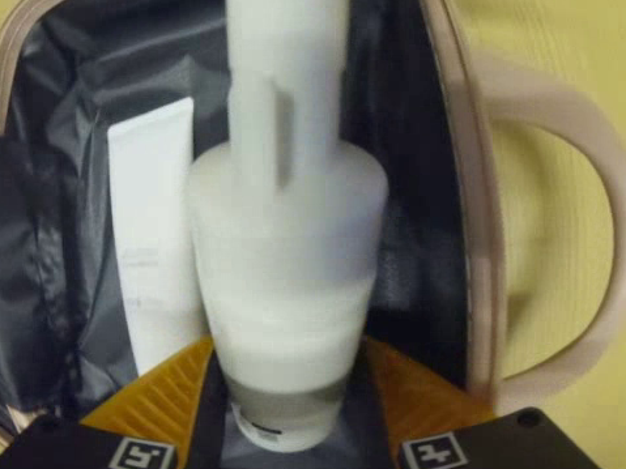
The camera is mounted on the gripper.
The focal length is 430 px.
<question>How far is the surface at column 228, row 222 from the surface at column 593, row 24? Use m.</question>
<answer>0.246 m</answer>
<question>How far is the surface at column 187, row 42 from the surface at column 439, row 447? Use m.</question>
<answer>0.239 m</answer>
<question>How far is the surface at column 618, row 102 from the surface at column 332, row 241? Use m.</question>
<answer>0.209 m</answer>
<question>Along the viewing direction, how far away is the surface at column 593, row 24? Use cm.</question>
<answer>17.3 cm</answer>
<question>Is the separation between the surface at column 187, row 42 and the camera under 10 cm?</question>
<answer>no</answer>
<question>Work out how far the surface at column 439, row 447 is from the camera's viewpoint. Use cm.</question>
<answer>8.0 cm</answer>
